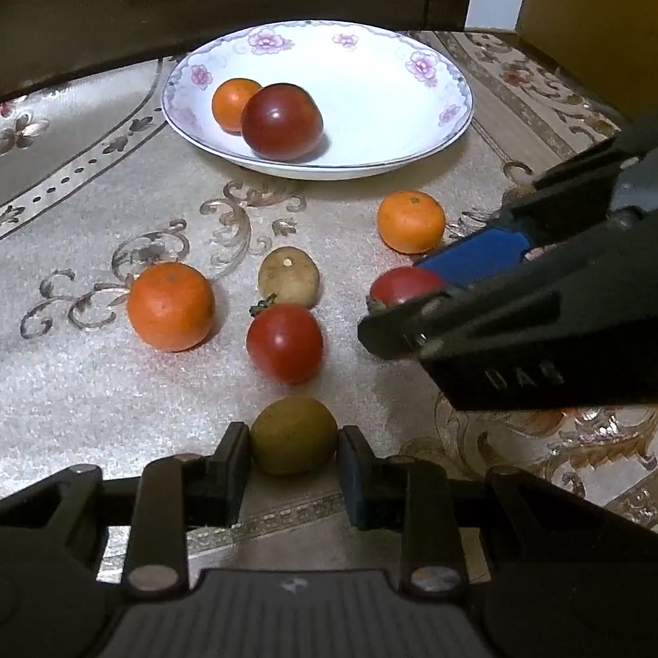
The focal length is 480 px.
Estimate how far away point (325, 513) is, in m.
0.151
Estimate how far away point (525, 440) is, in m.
0.163
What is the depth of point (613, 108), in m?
0.631
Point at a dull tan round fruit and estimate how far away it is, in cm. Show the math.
Location: (288, 278)
Edge pixels: (258, 270), (320, 281)
Size in the image = sqrt((320 - 258)^2 + (281 - 270)^2) = 63 px
True size ≈ 2.5 cm
Depth = focal length * true size / size in the image = 480 * 2.5 / 63 = 19.0 cm
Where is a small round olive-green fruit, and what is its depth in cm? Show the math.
Location: (293, 435)
Edge pixels: (289, 395), (299, 475)
Size in the image = sqrt((299 - 289)^2 + (475 - 395)^2) = 81 px
True size ≈ 2.5 cm
Depth = focal length * true size / size in the image = 480 * 2.5 / 81 = 14.8 cm
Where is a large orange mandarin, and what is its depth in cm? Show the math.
Location: (171, 306)
Edge pixels: (170, 261), (170, 352)
Size in the image = 352 - 261 = 91 px
True size ≈ 3.5 cm
Depth = focal length * true size / size in the image = 480 * 3.5 / 91 = 18.5 cm
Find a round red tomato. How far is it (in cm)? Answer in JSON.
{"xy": [284, 342], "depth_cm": 16.6}
